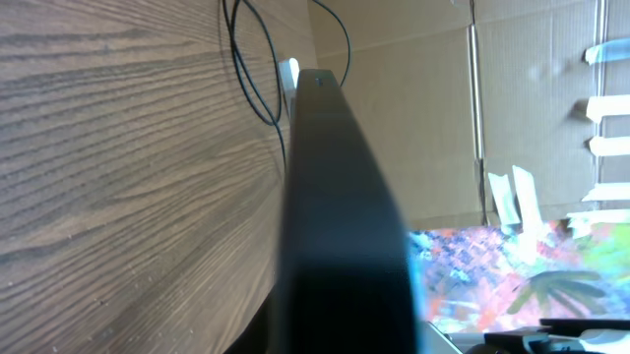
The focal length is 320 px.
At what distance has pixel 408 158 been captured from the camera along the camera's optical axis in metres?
1.002

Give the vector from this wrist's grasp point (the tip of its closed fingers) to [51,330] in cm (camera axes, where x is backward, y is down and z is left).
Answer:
(-7.3, 4.8, 13.9)

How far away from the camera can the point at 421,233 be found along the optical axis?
106.7 centimetres

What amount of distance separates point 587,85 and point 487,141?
27.3 centimetres

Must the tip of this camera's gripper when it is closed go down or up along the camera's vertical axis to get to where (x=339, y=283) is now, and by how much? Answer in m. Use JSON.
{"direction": "up", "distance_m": 0.019}

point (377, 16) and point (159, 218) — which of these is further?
point (377, 16)

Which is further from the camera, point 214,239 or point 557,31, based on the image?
point 557,31

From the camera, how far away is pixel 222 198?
0.350 meters

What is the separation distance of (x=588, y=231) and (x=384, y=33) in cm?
84.8

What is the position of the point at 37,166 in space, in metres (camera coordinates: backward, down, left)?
(-0.171, -0.006, 0.150)

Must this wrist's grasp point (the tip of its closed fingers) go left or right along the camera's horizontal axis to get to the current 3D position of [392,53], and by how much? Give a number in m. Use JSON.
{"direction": "right", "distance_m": 0.222}

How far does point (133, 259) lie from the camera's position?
0.224 meters

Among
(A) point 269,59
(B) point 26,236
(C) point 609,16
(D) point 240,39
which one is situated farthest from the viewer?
(C) point 609,16

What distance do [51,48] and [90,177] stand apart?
7.8 centimetres

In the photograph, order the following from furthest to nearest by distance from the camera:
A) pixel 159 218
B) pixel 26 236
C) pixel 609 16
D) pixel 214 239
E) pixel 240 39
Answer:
1. pixel 609 16
2. pixel 240 39
3. pixel 214 239
4. pixel 159 218
5. pixel 26 236

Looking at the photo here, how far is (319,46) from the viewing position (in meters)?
0.963

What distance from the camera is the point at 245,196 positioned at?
1.322 feet

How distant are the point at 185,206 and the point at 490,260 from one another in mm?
1057

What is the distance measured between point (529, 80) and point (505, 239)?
1.603 ft

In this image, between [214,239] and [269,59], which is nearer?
[214,239]

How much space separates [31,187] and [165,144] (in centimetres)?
11.2

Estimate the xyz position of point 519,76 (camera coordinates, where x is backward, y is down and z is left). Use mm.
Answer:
(-867, -279, -556)

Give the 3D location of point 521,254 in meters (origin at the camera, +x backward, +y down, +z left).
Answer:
(-1.018, 0.245, -0.659)

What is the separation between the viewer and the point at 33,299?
0.162 metres

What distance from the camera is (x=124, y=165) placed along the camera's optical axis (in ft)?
0.743

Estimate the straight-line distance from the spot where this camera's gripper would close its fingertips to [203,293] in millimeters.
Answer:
237

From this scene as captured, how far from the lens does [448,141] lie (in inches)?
37.76
